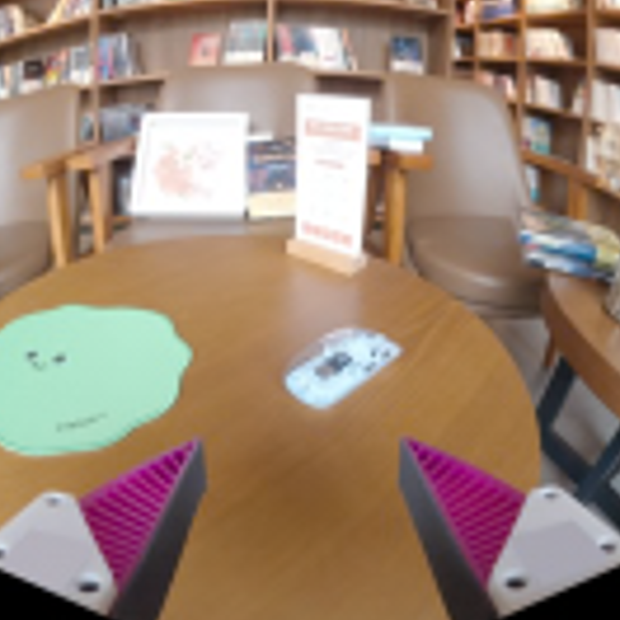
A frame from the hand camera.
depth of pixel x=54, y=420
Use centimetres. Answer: 27.6 centimetres
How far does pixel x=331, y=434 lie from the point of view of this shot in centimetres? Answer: 29.6 centimetres
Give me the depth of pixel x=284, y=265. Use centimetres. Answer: 53.6 centimetres
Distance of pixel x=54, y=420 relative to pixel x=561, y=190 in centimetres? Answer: 316.9 centimetres
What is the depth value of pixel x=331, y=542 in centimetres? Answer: 21.9 centimetres
